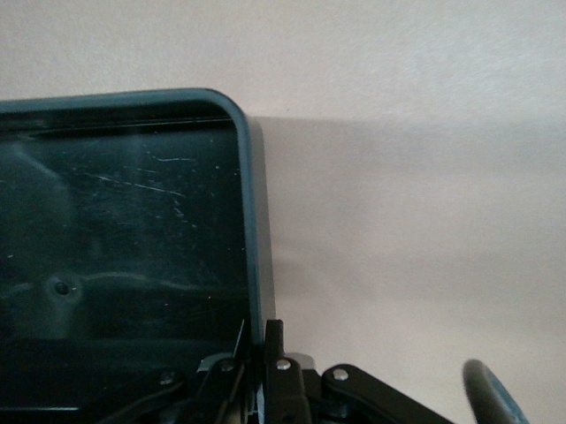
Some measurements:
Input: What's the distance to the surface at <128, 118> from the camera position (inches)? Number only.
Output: 7.3
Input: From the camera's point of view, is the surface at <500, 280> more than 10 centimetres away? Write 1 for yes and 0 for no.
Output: 1
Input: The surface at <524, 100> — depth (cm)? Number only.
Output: 20.5
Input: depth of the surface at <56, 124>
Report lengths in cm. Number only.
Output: 18.8
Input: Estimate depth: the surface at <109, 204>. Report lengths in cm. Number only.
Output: 21.5
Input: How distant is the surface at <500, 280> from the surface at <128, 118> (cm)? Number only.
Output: 26.3
